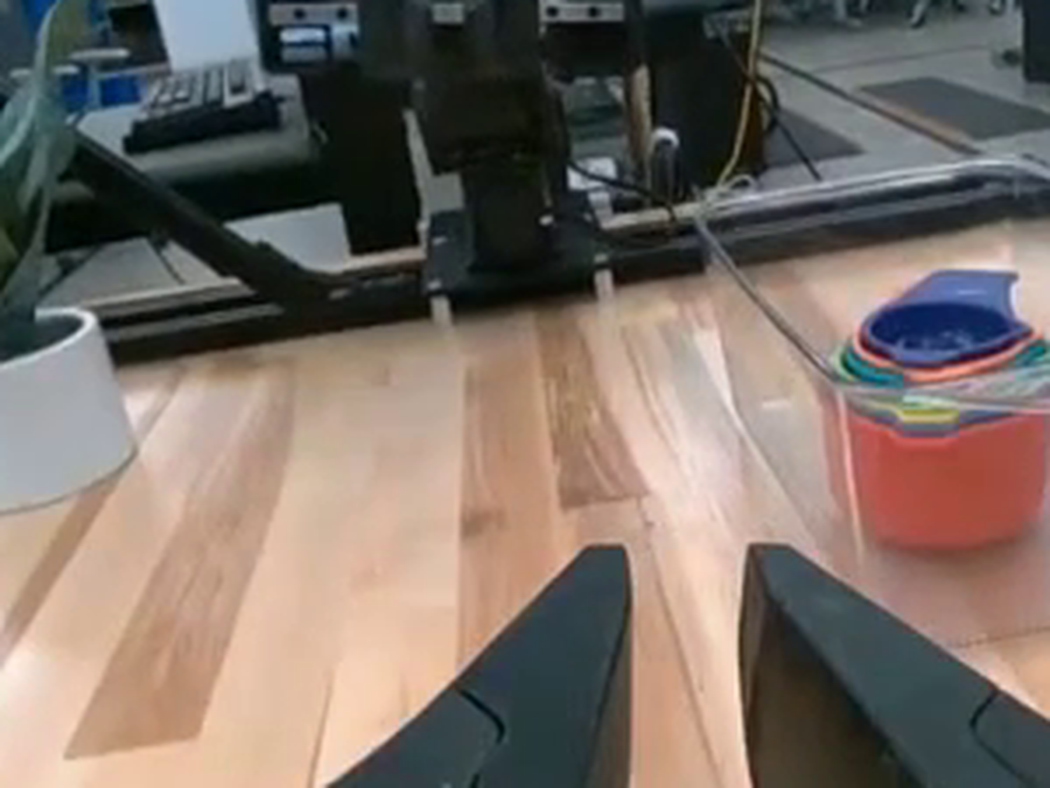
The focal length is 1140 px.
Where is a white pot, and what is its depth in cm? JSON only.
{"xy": [22, 415], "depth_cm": 54.8}
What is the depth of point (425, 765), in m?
0.07
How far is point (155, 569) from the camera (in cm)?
49.1
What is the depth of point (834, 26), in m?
5.13
